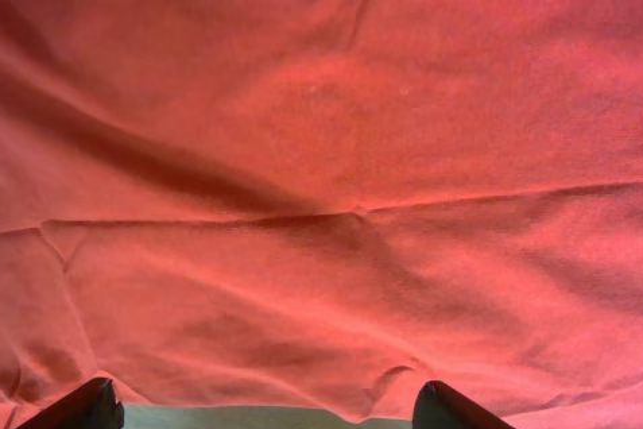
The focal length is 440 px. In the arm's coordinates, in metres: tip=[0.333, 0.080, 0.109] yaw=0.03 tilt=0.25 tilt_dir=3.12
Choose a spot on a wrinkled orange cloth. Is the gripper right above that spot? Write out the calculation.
Wrinkled orange cloth: at (289, 203)
Where the gripper would land: (331, 218)
Error right in the picture ≈ -0.019 m
Error up in the picture ≈ 0.007 m
Picture right, in the arm's axes = (cos(yaw), sin(yaw)) = (cos(0.03), sin(0.03)) = (1.000, 0.030)
Picture up, in the arm's axes = (-sin(yaw), cos(yaw)) = (-0.030, 1.000)
Move = error right * picture right + error up * picture up = -0.019 * (1.000, 0.030) + 0.007 * (-0.030, 1.000) = (-0.019, 0.006) m
New position = tip + move = (0.333, 0.080) + (-0.019, 0.006) = (0.314, 0.086) m
Distance to move = sqrt((-0.019)^2 + 0.006^2) = 0.01992 m
Lined up (within 0.02 m)? 0.01992 < 0.02, so yes
